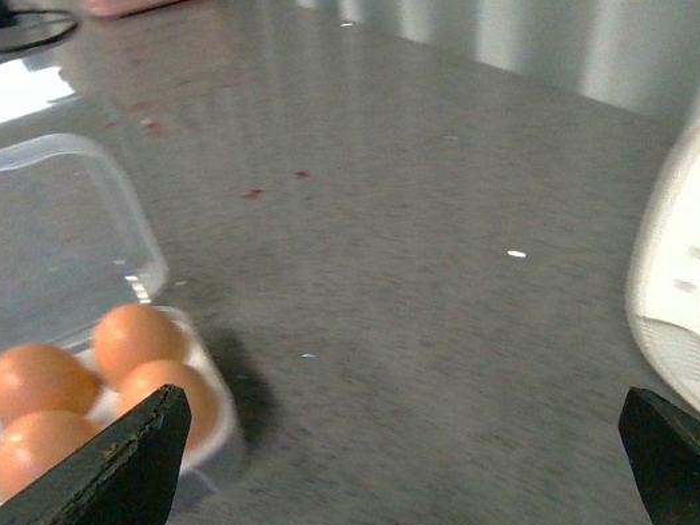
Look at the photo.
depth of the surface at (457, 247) 35.2 centimeters
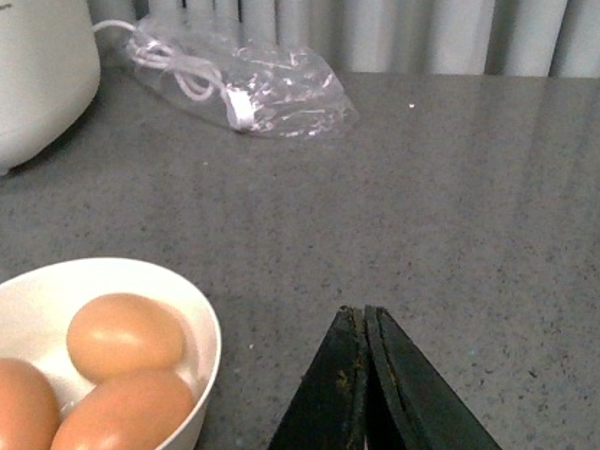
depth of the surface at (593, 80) 60.6 centimeters
